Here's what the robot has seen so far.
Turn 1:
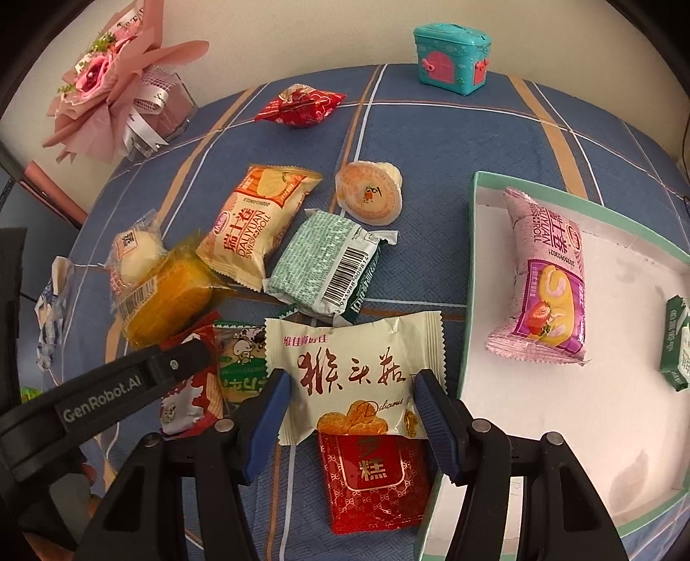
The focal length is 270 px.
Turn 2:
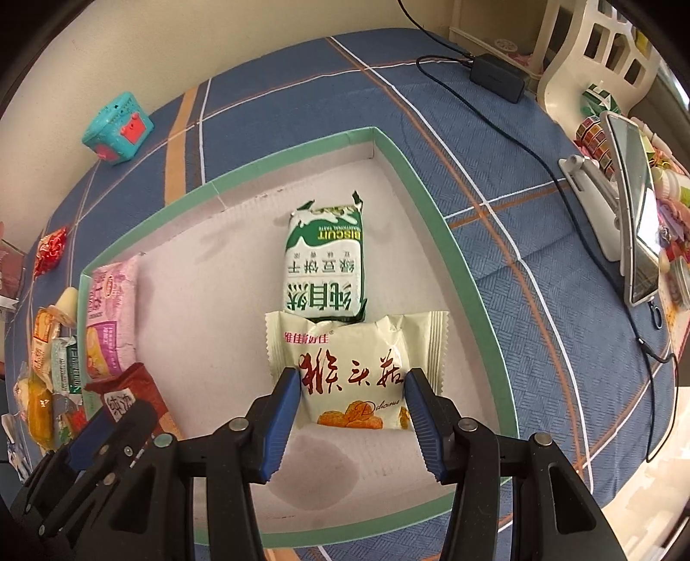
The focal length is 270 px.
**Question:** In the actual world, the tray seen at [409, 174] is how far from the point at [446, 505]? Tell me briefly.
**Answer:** roughly 18.6 cm

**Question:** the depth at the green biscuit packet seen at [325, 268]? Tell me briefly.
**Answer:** 13.0 cm.

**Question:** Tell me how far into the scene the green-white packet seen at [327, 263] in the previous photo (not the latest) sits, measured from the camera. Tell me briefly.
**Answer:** 14.5 cm, roughly.

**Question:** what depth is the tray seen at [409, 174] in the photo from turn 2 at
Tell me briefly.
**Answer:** The tray seen at [409, 174] in the photo from turn 2 sits about 14.3 cm away.

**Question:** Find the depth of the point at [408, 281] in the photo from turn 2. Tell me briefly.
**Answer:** Roughly 15.1 cm.

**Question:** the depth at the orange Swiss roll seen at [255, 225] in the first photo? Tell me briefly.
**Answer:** About 16.0 cm from the camera.

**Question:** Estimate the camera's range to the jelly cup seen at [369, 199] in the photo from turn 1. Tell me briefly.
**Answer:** 16.3 cm.

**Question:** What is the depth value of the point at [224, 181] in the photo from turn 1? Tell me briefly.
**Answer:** It's roughly 22.9 cm from the lens.

